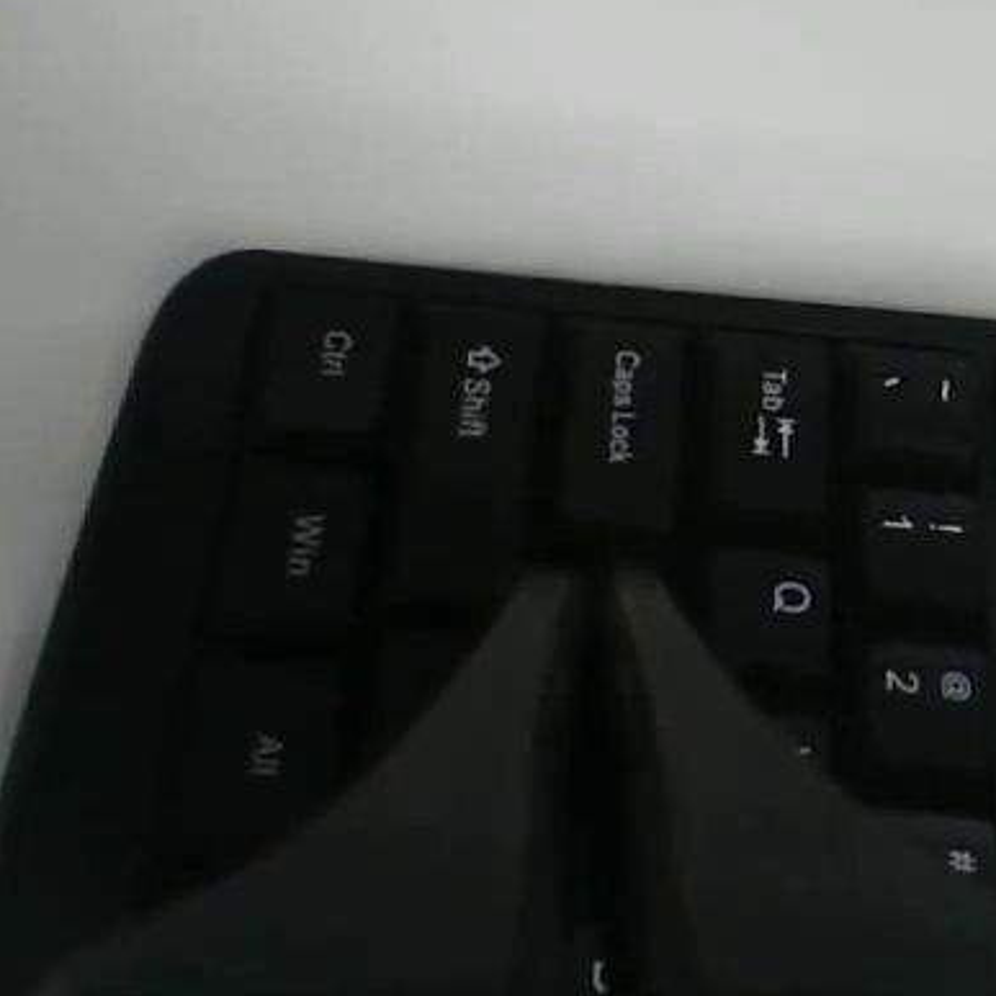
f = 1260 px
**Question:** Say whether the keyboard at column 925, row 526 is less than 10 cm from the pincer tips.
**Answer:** Yes.

